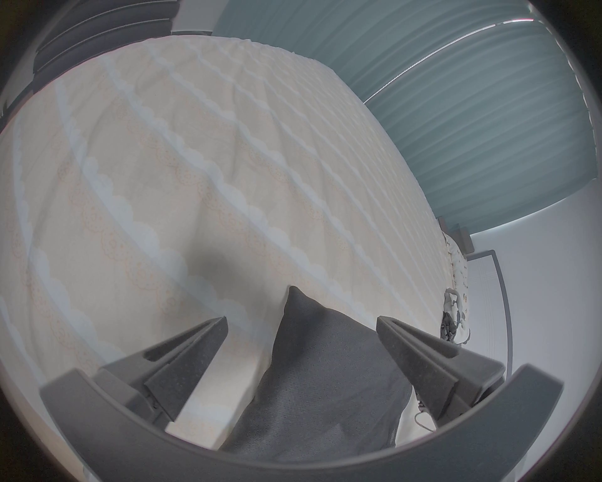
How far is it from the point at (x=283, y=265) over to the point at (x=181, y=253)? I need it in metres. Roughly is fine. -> roughly 0.08 m
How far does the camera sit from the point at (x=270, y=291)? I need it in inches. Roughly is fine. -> roughly 5 in
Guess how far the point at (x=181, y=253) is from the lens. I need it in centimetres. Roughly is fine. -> roughly 10 cm
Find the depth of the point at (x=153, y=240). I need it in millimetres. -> roughly 87 mm
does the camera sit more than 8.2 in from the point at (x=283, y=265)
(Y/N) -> N
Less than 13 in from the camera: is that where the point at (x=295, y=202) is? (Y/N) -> Y
